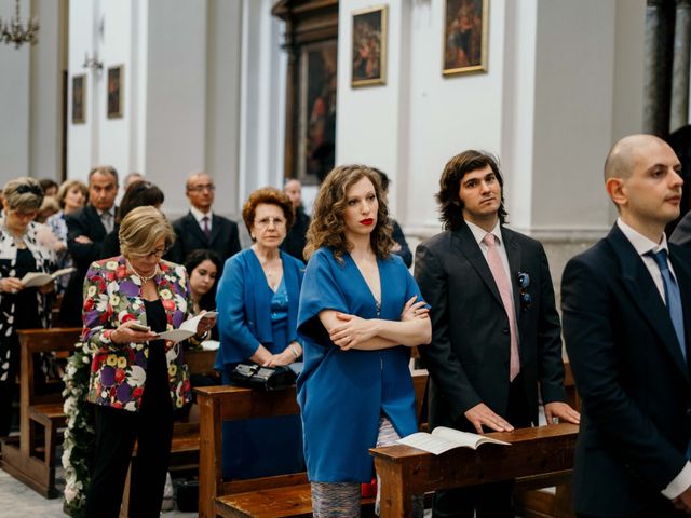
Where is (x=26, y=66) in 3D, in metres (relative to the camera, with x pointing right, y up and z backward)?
(-5.39, 3.26, -18.67)

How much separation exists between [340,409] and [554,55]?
18.2ft

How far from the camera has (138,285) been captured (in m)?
5.18

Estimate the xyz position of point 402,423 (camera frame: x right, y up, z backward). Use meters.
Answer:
(0.22, -0.63, -4.21)

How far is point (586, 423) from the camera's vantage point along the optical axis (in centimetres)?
327

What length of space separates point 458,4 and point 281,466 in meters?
4.82

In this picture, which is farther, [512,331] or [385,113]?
[385,113]

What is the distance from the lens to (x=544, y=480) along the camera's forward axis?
5570 millimetres

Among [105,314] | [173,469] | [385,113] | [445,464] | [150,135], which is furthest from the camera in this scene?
[150,135]

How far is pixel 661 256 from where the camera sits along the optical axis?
327 centimetres

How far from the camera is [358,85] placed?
10.6 metres

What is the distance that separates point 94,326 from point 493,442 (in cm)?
206

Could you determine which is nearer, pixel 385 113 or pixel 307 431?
pixel 307 431

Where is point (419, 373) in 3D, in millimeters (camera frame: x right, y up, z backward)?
(402, -624, -5996)

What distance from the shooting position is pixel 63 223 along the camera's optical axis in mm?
10242

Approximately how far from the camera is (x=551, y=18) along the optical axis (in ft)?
29.2

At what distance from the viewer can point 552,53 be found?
29.3 ft

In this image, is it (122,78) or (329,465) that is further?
(122,78)

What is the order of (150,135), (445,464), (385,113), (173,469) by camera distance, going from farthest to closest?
(150,135), (385,113), (173,469), (445,464)

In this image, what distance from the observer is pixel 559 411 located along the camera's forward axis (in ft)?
14.4

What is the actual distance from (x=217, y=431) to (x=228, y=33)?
10.1 metres

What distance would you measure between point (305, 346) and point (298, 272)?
1870 millimetres

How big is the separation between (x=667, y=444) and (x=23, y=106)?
669 inches
